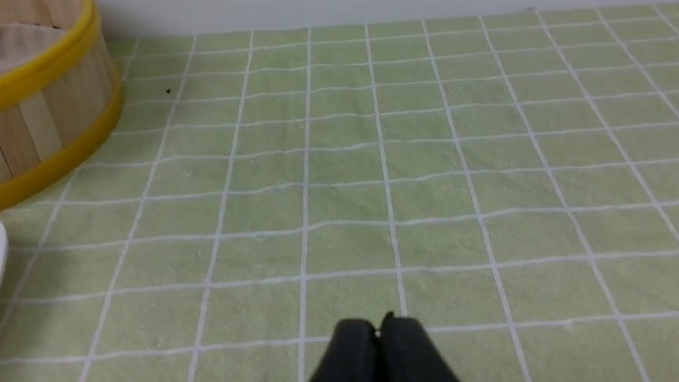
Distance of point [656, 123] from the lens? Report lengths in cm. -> 41.4
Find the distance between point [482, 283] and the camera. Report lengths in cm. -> 31.9
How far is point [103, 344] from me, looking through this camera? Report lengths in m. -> 0.313
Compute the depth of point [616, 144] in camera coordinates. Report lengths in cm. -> 39.9
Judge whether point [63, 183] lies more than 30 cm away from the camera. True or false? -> true
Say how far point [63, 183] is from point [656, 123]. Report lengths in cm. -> 34.7
